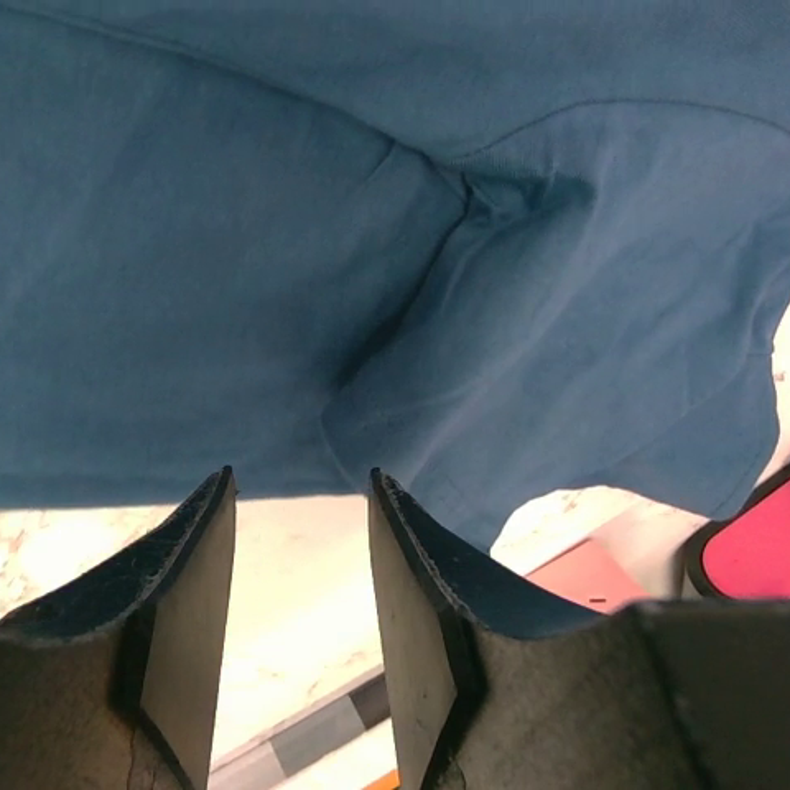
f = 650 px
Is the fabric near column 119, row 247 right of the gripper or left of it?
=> left
